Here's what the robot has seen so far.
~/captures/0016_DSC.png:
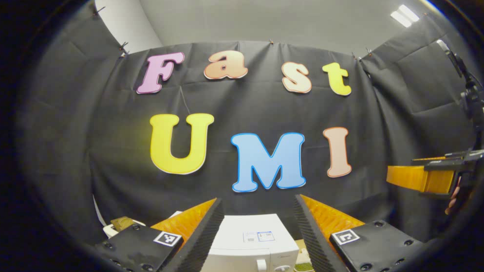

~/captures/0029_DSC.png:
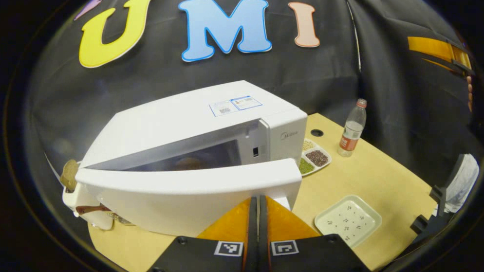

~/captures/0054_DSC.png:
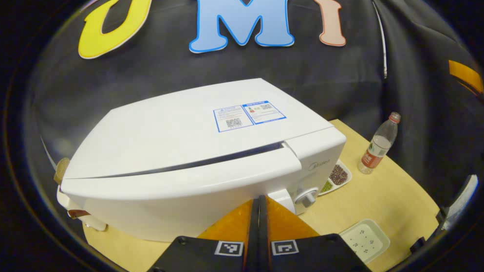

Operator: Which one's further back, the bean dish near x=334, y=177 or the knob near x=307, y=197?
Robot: The bean dish.
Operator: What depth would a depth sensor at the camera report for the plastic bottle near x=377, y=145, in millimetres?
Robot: About 313 mm.
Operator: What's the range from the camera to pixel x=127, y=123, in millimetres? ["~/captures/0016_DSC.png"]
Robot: About 725 mm.
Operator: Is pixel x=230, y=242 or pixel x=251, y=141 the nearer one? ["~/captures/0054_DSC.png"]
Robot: Pixel x=230, y=242.
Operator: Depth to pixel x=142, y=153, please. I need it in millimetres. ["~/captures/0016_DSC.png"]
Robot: About 693 mm.
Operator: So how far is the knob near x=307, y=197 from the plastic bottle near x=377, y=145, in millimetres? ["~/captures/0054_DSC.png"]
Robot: About 302 mm.
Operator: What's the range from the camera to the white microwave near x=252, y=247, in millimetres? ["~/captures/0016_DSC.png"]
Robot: About 335 mm.
